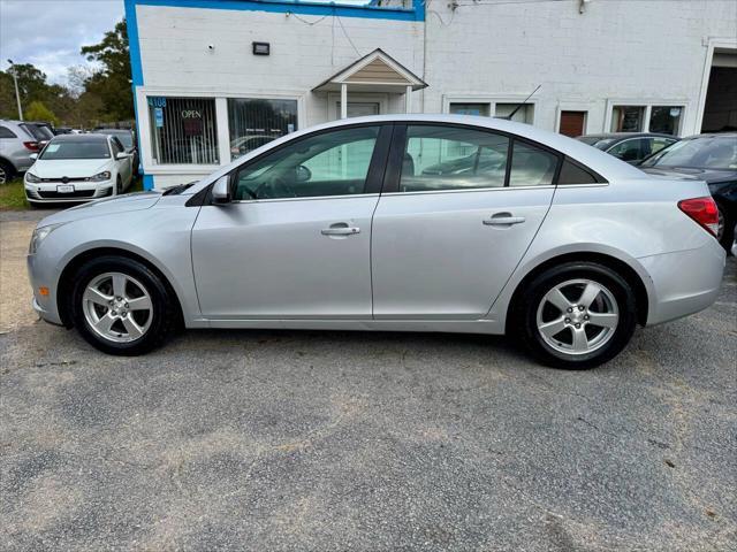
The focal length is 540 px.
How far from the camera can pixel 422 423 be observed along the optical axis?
289 cm

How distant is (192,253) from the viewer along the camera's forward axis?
11.4 feet

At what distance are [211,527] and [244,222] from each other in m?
1.87

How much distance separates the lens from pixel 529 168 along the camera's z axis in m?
3.40

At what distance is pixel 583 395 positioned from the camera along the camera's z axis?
126 inches

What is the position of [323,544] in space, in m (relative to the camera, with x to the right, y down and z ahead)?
(-0.17, 1.03, 2.05)

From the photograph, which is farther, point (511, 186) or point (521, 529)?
point (511, 186)

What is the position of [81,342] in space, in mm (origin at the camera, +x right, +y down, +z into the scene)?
(-2150, 496, 4031)

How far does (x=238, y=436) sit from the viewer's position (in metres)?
2.78

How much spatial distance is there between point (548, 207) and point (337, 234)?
1306 millimetres

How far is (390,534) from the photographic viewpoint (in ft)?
6.91

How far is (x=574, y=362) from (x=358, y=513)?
1914 mm

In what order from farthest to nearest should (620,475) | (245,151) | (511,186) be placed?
(245,151) → (511,186) → (620,475)

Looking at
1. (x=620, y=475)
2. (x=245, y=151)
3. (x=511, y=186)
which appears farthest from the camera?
(x=245, y=151)

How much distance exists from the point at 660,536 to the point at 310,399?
6.05ft

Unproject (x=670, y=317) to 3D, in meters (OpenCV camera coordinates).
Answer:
(1.92, 0.27, 3.42)

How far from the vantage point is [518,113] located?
12555 mm

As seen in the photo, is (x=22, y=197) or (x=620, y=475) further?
(x=22, y=197)

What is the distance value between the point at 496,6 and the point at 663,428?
1122 centimetres

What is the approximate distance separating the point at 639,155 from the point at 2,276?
10.00 meters

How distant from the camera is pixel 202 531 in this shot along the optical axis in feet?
6.97

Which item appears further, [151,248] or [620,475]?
[151,248]

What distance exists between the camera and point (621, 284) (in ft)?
10.9
